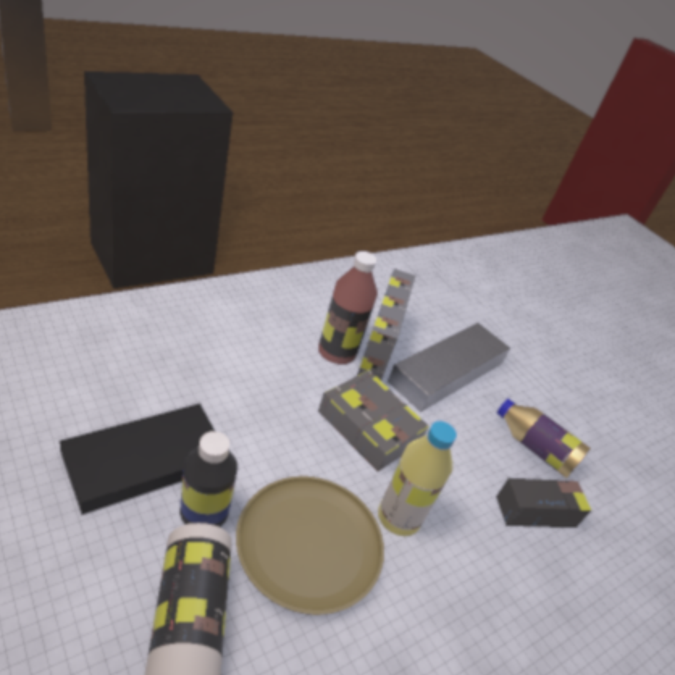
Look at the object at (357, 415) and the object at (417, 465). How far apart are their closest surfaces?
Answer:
0.038 meters
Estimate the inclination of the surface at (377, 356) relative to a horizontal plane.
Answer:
90°
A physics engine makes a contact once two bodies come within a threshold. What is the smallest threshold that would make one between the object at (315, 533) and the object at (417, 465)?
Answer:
0.011 meters
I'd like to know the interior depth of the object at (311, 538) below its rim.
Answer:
0.011 meters
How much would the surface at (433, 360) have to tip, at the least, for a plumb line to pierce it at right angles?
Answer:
0°
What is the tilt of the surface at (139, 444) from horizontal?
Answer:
0°
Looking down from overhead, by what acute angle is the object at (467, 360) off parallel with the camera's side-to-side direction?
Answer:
42°
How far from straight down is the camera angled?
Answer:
50°
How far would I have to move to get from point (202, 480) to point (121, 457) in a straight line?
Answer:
0.133 meters
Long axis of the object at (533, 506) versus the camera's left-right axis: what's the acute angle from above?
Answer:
6°
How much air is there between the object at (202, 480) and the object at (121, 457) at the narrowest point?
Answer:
0.017 meters
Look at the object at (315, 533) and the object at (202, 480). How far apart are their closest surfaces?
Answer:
0.013 meters
